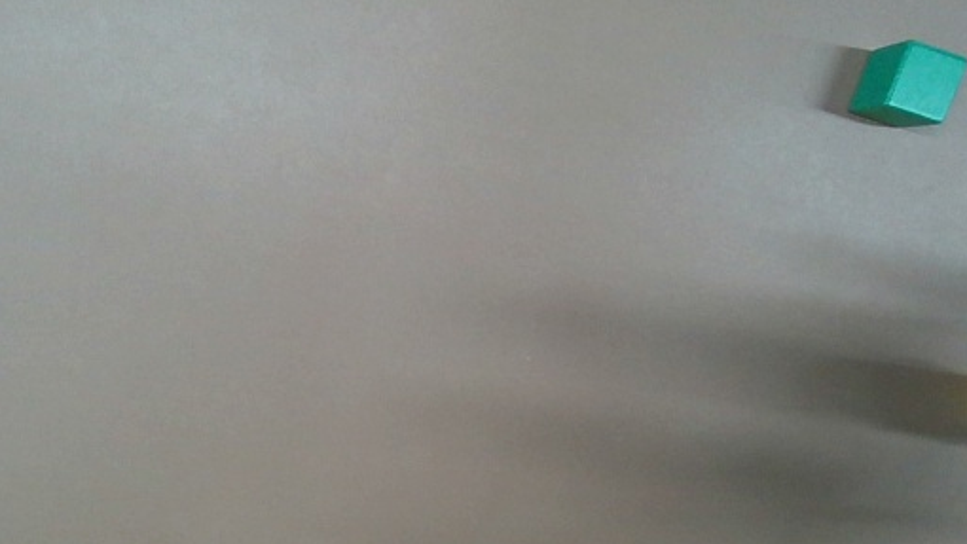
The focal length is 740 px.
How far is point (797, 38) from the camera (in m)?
0.58
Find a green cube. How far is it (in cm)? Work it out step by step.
Position in the image: (909, 82)
Opposite edges: (895, 125), (922, 44)
Span in pixels = √((922 - 895)² + (125 - 44)²) = 85 px
True span ≈ 6.1 cm
Depth = focal length × true span / span in pixels = 740 × 6.1 / 85 = 53.1 cm
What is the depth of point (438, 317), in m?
0.63
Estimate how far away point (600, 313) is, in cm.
63.0
